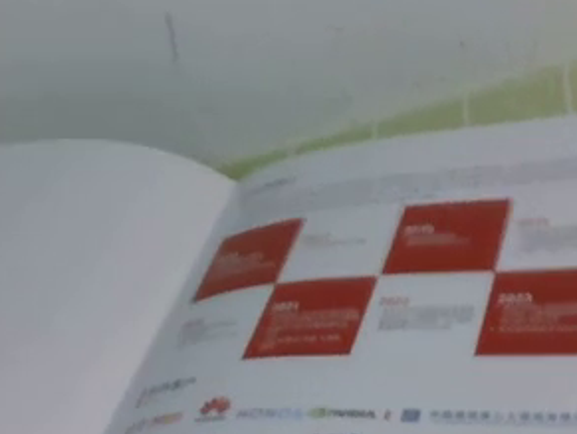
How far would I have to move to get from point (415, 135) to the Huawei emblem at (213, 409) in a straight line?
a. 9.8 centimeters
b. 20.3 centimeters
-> b
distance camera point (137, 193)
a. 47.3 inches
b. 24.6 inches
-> b
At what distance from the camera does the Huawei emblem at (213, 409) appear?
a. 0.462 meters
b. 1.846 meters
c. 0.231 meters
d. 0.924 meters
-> a
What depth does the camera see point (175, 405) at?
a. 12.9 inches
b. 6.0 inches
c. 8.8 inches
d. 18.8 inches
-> d
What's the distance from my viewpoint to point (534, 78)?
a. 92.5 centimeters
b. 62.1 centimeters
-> b
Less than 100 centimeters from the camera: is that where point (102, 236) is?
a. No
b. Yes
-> b
